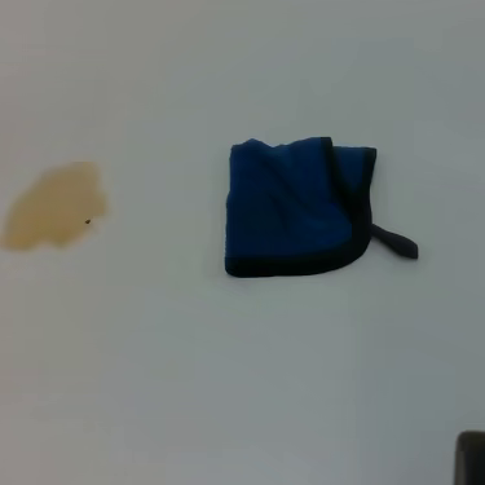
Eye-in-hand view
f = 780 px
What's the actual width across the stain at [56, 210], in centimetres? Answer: Probably around 7.4 cm.
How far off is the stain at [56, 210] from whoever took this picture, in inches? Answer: I'd say 23.6 in.
